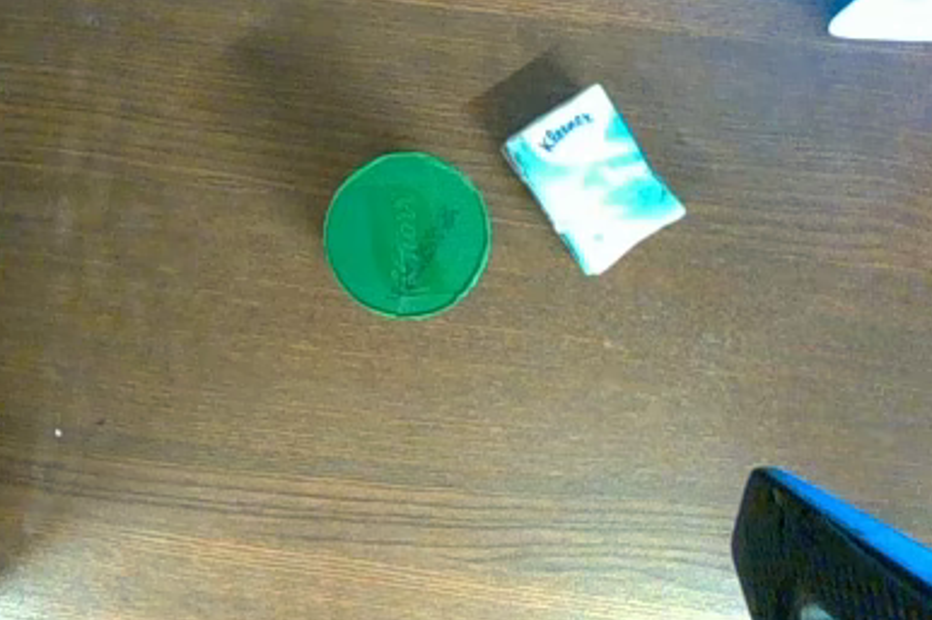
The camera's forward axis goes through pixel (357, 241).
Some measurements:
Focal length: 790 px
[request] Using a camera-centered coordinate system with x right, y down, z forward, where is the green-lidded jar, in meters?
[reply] (0.021, -0.006, 0.310)
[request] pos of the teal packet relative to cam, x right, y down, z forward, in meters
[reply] (0.102, -0.039, 0.361)
